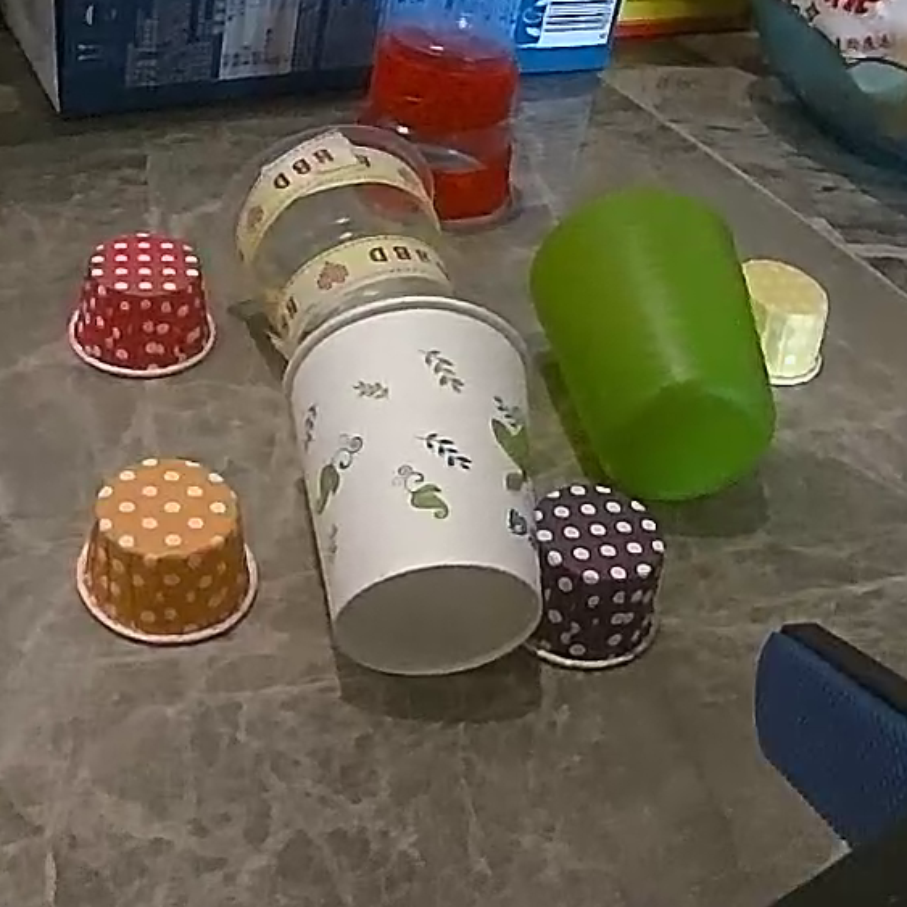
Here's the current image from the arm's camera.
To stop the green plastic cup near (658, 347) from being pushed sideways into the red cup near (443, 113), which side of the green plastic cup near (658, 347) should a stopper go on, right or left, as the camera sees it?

left

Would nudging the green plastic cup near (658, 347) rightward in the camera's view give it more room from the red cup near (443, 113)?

yes

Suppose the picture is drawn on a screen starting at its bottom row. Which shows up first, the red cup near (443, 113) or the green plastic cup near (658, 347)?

the green plastic cup

